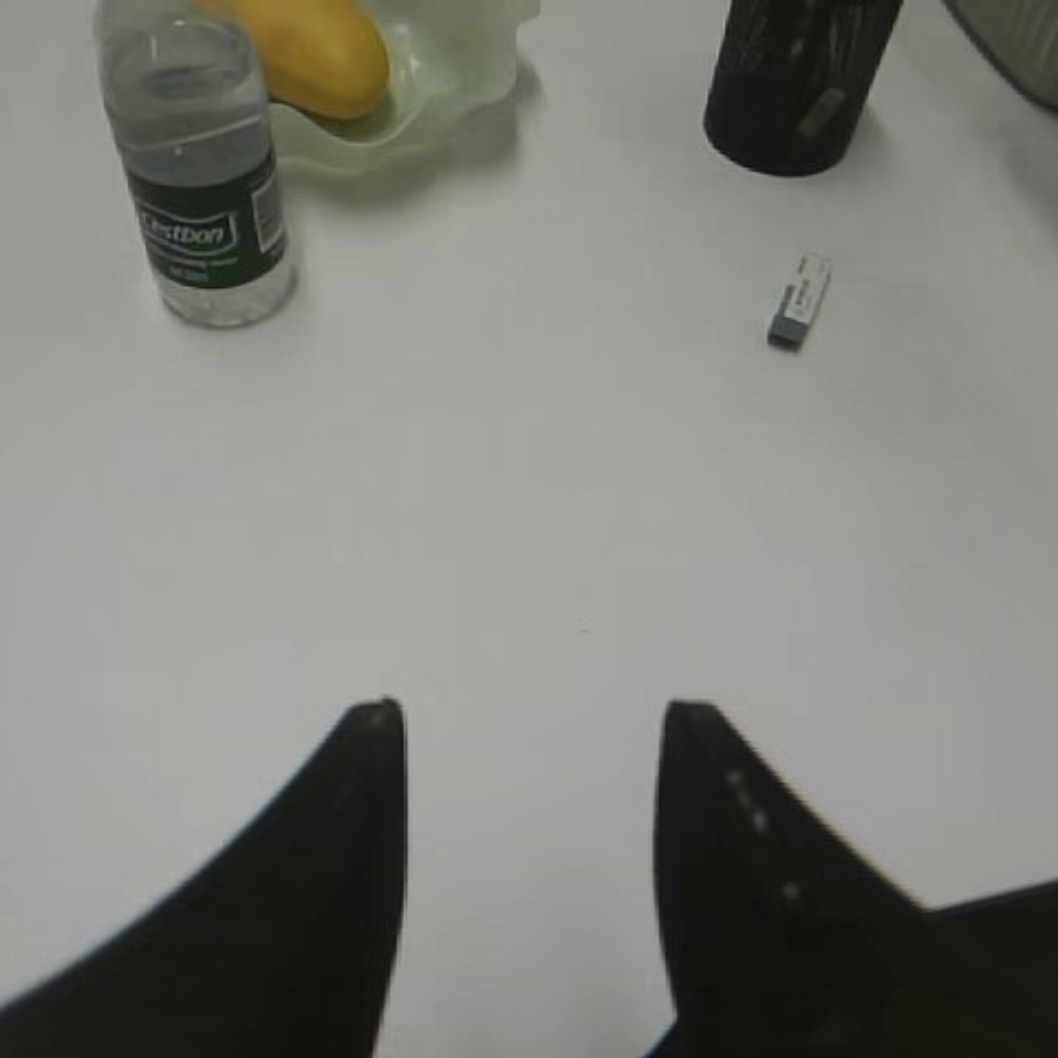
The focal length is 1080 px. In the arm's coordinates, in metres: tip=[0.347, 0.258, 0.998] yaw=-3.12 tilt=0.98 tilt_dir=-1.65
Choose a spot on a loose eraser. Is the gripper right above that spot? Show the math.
Loose eraser: at (803, 300)
Going straight down, the gripper lands: below the picture
Gap right in the picture ≈ 0.167 m
Gap up in the picture ≈ 0.333 m
Picture right, in the arm's axes = (cos(yaw), sin(yaw)) = (cos(-3.12), sin(-3.12)) = (-1.000, -0.022)
Picture up, in the arm's axes = (-sin(yaw), cos(yaw)) = (0.022, -1.000)
Move = gap right × picture right + gap up × picture up = 0.167 × (-1.000, -0.022) + 0.333 × (0.022, -1.000) = (-0.160, -0.337) m
Goal = tip + move = (0.347, 0.258) + (-0.160, -0.337) = (0.187, -0.079) m
Length of the move = √((-0.160)² + (-0.337)²) = 0.373 m
Lined up (within 0.02 m)? 0.373 ≥ 0.02, so no
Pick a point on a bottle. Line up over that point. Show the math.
Bottle: at (199, 186)
Going straight down, the gripper lands: below the picture
Gap right in the picture ≈ -0.103 m
Gap up in the picture ≈ 0.294 m
Picture right, in the arm's axes = (cos(yaw), sin(yaw)) = (cos(-3.12), sin(-3.12)) = (-1.000, -0.022)
Picture up, in the arm's axes = (-sin(yaw), cos(yaw)) = (0.022, -1.000)
Move = gap right × picture right + gap up × picture up = -0.103 × (-1.000, -0.022) + 0.294 × (0.022, -1.000) = (0.109, -0.292) m
Goal = tip + move = (0.347, 0.258) + (0.109, -0.292) = (0.456, -0.034) m
Length of the move = √(0.109² + (-0.292)²) = 0.312 m
Lined up to begin with (within 0.02 m)? 0.312 ≥ 0.02, so no
